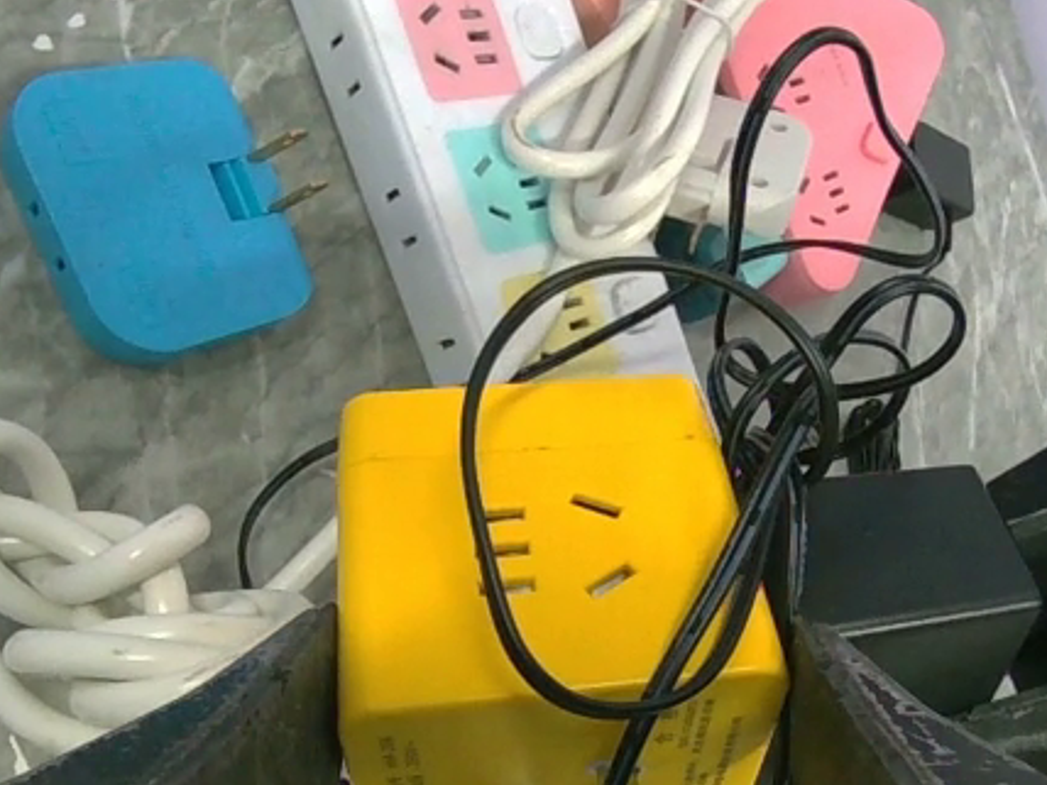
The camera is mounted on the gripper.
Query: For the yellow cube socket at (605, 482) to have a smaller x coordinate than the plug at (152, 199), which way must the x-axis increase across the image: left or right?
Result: left
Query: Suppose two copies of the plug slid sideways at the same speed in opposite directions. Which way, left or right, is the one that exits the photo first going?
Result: left
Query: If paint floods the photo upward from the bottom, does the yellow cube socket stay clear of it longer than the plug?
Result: no
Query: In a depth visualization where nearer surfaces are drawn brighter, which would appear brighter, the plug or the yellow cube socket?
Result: the yellow cube socket
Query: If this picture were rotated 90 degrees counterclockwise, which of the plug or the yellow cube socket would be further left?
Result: the plug
